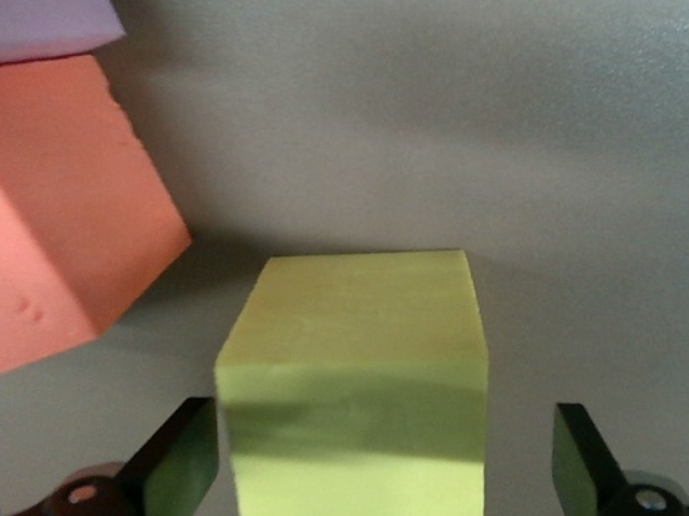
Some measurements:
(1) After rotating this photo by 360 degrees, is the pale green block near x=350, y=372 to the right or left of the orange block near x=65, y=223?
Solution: right
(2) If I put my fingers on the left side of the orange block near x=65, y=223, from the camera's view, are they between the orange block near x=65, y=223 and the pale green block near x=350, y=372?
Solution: no
